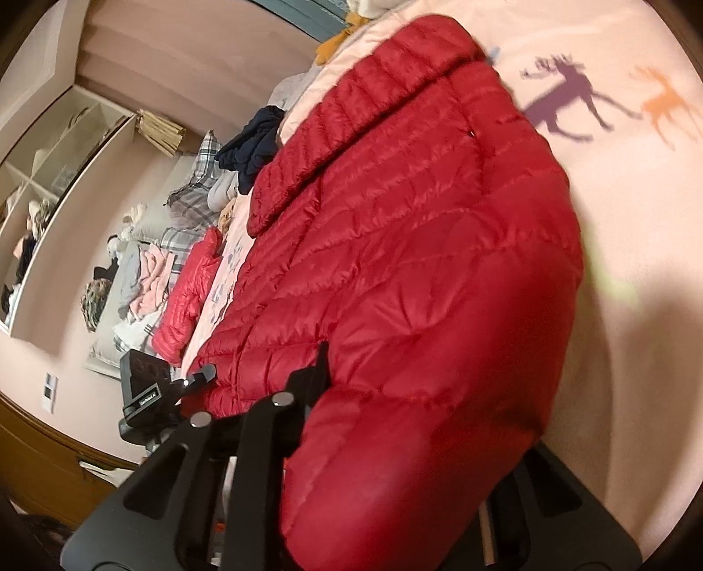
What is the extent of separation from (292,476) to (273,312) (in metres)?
0.143

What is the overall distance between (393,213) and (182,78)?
1.871 metres

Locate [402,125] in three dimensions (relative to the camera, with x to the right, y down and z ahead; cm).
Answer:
(4.1, -12.6, 19.4)

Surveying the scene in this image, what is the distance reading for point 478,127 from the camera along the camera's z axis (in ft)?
0.430

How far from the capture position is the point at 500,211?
8.2 cm

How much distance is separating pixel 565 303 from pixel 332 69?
761 mm

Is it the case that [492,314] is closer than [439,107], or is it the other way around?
[492,314]

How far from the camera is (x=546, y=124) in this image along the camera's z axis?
109mm

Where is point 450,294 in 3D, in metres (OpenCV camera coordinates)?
(0.029, 0.004, 0.075)

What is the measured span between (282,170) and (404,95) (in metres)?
0.202

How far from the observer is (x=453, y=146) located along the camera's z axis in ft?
0.476

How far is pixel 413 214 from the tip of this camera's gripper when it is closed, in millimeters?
82

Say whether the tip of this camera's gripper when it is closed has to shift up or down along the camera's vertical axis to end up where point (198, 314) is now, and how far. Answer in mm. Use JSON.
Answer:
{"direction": "down", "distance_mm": 74}

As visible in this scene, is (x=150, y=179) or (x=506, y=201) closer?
(x=506, y=201)

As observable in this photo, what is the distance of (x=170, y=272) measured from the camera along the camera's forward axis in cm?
94.5

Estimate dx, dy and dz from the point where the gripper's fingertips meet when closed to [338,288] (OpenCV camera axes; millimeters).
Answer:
(-9, -31, 26)

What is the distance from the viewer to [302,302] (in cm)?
17.0

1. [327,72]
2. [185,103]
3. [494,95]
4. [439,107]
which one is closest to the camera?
[494,95]

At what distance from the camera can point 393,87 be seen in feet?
0.660

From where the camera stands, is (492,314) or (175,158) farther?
(175,158)

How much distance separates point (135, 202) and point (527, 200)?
2016 mm

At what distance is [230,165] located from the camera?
880 mm

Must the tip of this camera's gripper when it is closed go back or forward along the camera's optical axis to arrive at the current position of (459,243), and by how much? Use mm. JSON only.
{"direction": "back", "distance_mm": 42}

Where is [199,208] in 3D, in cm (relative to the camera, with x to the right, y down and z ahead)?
(-73.0, -34.0, 111.5)

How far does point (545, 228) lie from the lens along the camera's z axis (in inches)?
2.73

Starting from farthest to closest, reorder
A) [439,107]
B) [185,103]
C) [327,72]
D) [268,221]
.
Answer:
1. [185,103]
2. [327,72]
3. [268,221]
4. [439,107]

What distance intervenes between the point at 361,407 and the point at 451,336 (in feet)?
0.093
